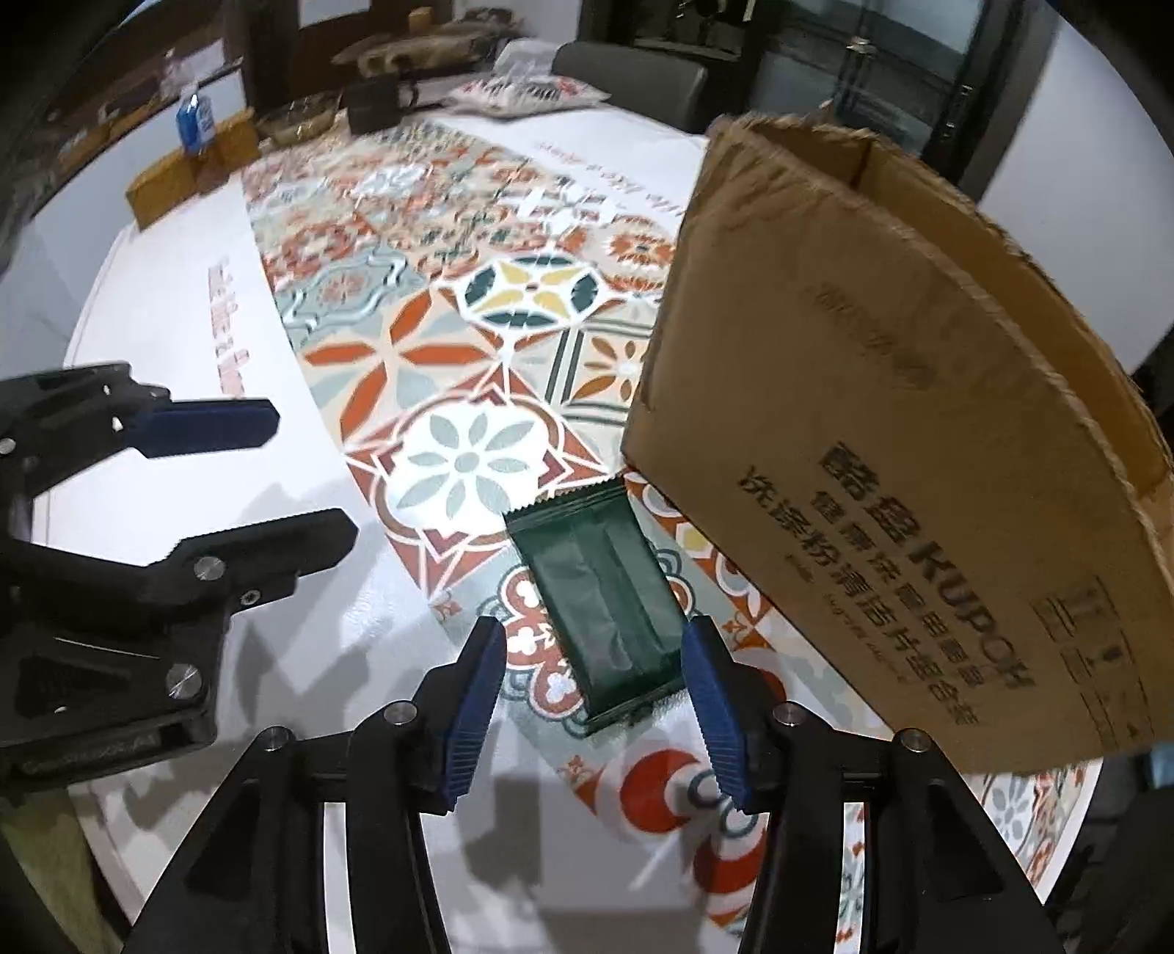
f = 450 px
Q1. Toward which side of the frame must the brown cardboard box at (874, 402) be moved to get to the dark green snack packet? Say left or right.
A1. left

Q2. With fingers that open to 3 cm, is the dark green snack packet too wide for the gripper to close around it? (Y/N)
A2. Y

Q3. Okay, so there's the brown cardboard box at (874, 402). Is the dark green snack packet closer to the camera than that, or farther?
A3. farther

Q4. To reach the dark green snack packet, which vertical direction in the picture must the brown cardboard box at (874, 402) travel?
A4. down

